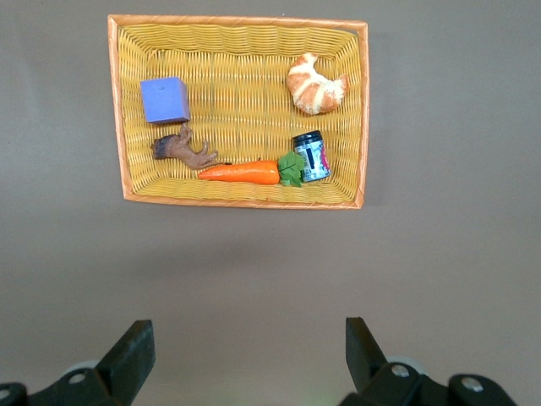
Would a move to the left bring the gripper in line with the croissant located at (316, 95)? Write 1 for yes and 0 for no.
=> 0
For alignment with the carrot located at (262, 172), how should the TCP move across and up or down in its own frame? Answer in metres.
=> To line the gripper up with the carrot located at (262, 172) in its own frame, it should move 0.002 metres to the left and 0.067 metres up.
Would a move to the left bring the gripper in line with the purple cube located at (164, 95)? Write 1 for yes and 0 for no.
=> 1
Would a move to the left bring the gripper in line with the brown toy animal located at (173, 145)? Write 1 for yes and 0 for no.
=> 1
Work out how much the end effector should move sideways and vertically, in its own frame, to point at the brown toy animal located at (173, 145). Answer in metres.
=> It's 0.151 metres to the left and 0.112 metres up.
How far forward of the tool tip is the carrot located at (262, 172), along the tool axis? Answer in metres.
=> Approximately 0.400 metres.
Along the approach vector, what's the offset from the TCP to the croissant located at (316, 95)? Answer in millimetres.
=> Something like 376 millimetres.
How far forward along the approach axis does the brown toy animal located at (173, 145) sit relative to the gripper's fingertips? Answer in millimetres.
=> The brown toy animal located at (173, 145): 403 millimetres.
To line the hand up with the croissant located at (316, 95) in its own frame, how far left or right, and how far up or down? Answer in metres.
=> To line the gripper up with the croissant located at (316, 95) in its own frame, it should move 0.084 metres to the right and 0.190 metres up.
